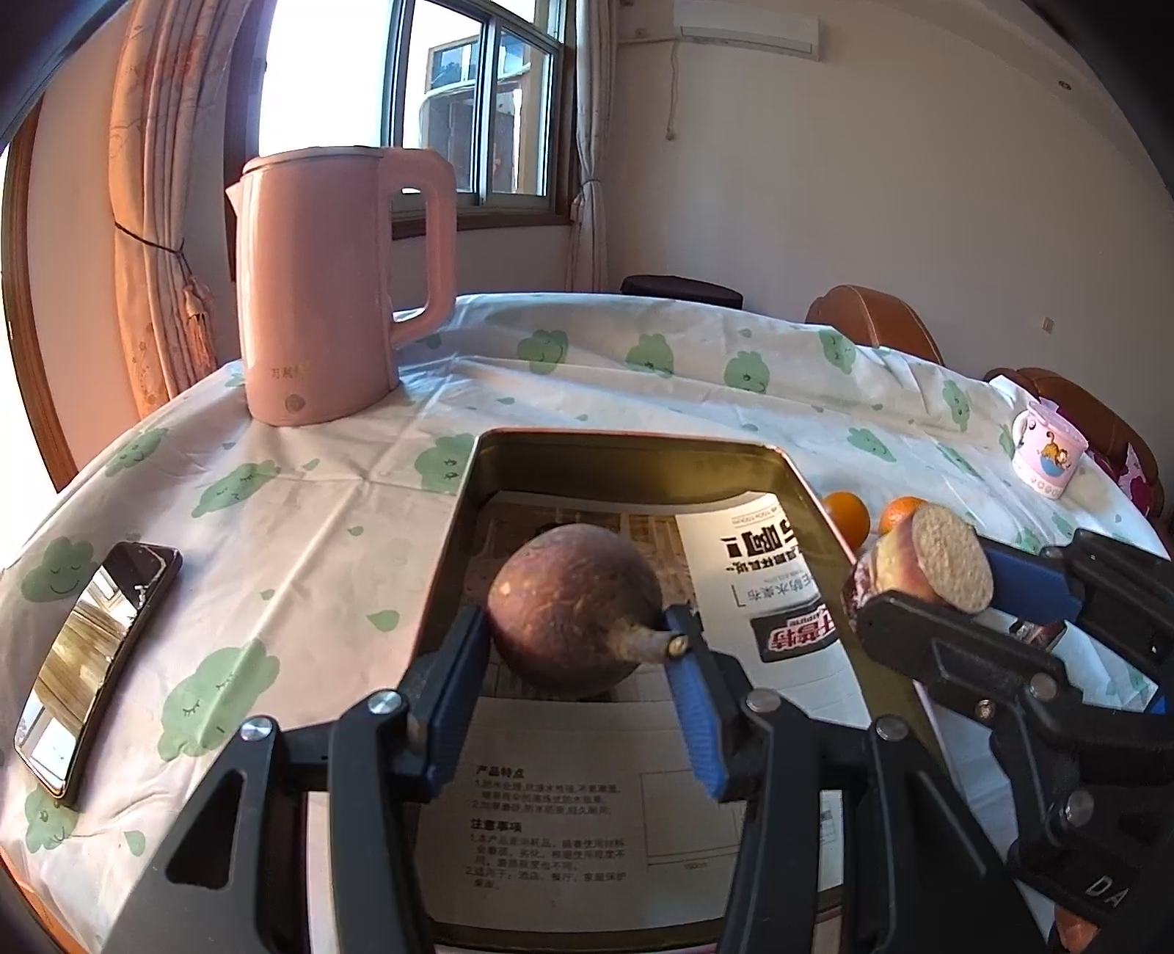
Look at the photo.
Were the pink kettle at [330, 287] swapped with the round brown fruit at [572, 617], would the pink kettle at [330, 287] move toward the left side of the frame?
A: yes
B: no
=> B
With y measured downward from the top of the image, whose center has the lower y number, the pink kettle at [330, 287] or the round brown fruit at [572, 617]?
A: the pink kettle
B: the round brown fruit
=> A
A scanner reads this picture one horizontal line at a time, beginning with the bottom line. Which of the pink kettle at [330, 287] or the round brown fruit at [572, 617] does it reach first?
A: the pink kettle
B: the round brown fruit
=> B
Does nudging the pink kettle at [330, 287] on its right side, as the camera sees it, move it farther or closer, relative to the round brown fruit at [572, 617]?
A: closer
B: farther
=> B
